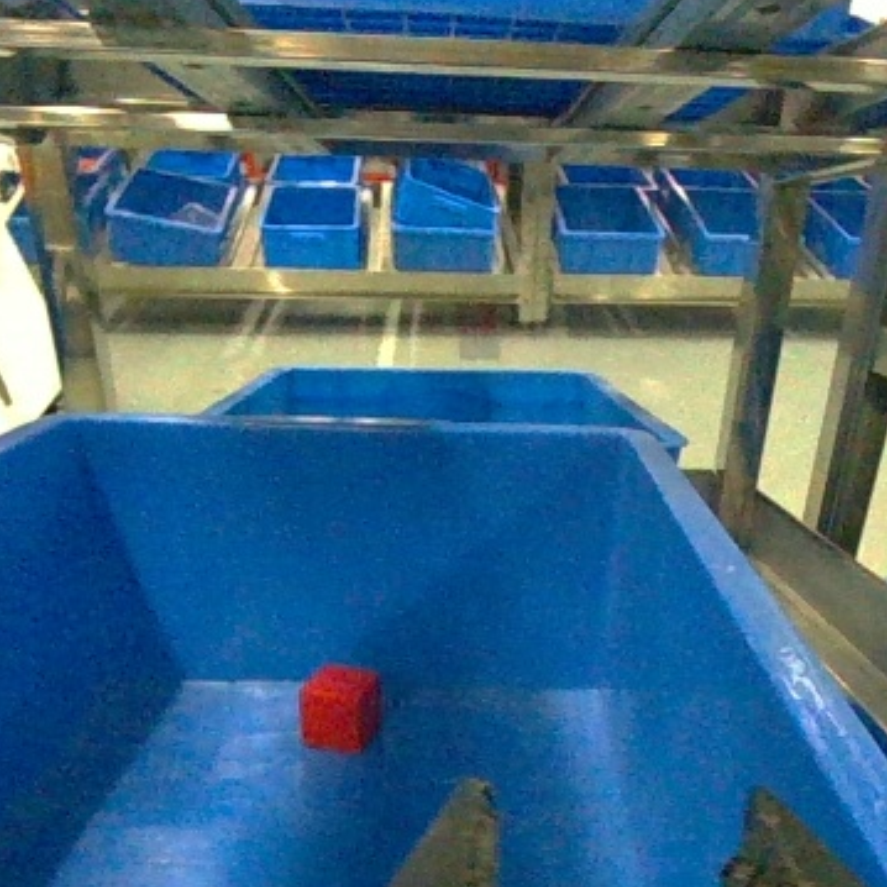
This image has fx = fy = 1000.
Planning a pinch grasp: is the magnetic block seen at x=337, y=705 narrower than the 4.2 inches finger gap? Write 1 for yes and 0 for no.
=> 1
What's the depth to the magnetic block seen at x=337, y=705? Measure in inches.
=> The camera is 21.5 inches from the magnetic block seen at x=337, y=705.
